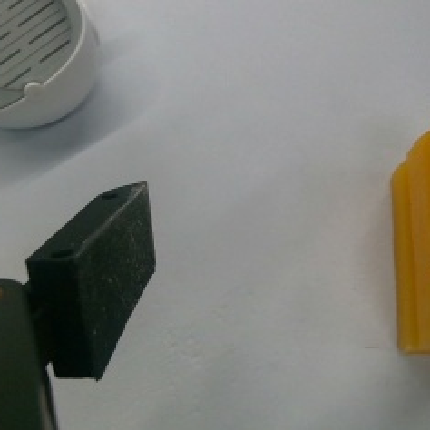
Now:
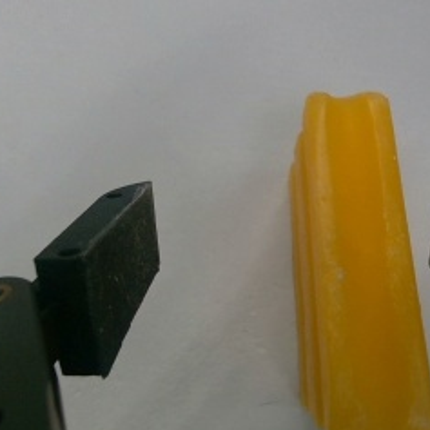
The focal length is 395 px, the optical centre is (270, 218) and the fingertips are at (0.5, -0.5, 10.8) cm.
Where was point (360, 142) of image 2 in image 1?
out of view
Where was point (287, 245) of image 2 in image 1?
[388, 228]
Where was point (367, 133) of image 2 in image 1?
out of view
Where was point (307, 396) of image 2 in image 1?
[404, 341]
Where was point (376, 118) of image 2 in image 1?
out of view
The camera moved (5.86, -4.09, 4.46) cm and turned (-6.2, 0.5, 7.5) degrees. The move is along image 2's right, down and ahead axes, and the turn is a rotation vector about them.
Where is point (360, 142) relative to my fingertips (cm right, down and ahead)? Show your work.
Same point in image 1: out of view, so can't triangulate
Depth by eye ≈ 12.9 cm
Right of the camera = (x − centre x) × depth / focal length = (360 − 270) × 12.9 / 395 = 2.9 cm
Down from the camera = (y − centre y) × depth / focal length = (142 − 218) × 12.9 / 395 = -2.5 cm
Offset = (right, down, depth) − fingertips = (2.9, -2.5, 12.9) − (0.5, -0.5, 10.8) = (2.4, -2.0, 2.1) cm
Would closing now pinch that exact spot? no
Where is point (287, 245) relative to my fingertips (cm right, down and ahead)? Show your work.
Same point in image 1: (388, 228)
Lens distortion: small
With the camera's turn undone = (388, 228) rotated by (6.2, -0.5, -7.5) degrees = (382, 170)
Parallax in x = 382 − 287 = 95 px
Pixels from centre = 382 − 270 = 112 px
Depth = (focal length × move right − pixels from centre × move ahead) / parallax = (395 × 5.86 − 112 × 4.46) / 95 = (2314.7 − 499.52) / 95 = 1815.18 / 95 = 19.1 cm
Right of the camera = (x − centre x) × depth / focal length = (287 − 270) × 19.1 / 395 = 0.8 cm
Down from the camera = (y − centre y) × depth / focal length = (245 − 218) × 19.1 / 395 = 1.3 cm
Offset = (right, down, depth) − fingertips = (0.8, 1.3, 19.1) − (0.5, -0.5, 10.8) = (0.3, 1.8, 8.3) cm
Would closing now pinch that exact spot? no
